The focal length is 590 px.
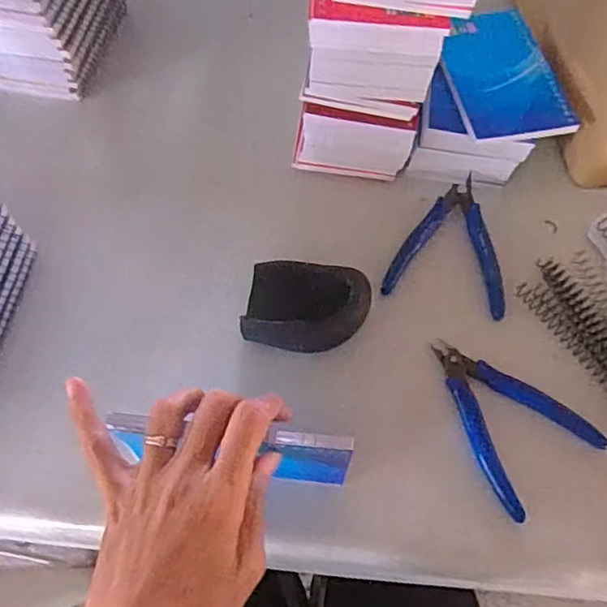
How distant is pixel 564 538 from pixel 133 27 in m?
0.55

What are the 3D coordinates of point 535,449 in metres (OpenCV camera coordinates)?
(0.152, 0.096, 0.384)

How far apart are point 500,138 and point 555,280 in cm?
11.2

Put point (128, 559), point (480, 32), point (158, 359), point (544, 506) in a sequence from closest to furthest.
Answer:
point (128, 559) < point (544, 506) < point (158, 359) < point (480, 32)

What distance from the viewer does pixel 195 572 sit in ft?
0.88

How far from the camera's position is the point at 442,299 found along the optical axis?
432mm

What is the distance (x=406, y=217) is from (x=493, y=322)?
108mm

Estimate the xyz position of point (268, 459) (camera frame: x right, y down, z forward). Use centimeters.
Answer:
(-1.9, 8.5, 32.0)

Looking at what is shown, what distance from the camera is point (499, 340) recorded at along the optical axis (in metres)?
0.42

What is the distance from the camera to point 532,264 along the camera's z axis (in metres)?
0.44

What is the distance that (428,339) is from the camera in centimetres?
42.3

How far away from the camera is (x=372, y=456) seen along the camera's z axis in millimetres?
390

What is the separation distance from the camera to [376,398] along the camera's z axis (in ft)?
1.33

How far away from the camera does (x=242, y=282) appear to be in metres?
0.43

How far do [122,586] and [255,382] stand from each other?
16.5 centimetres

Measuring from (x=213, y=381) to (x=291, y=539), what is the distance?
0.376 feet

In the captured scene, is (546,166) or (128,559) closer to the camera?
(128,559)

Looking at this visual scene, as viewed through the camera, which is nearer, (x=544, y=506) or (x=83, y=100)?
(x=544, y=506)

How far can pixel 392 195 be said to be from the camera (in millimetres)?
478

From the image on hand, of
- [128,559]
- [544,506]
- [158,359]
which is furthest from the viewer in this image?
[158,359]

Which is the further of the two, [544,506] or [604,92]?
[604,92]

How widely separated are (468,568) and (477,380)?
4.71 inches

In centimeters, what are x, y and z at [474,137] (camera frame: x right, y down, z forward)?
(12.5, -12.1, 42.8)
